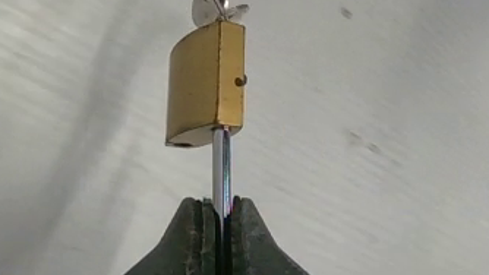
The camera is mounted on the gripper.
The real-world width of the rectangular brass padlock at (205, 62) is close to 18 millimetres.
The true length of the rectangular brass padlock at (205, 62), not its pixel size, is 29 millimetres.
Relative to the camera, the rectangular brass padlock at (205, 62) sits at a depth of 134 millimetres.
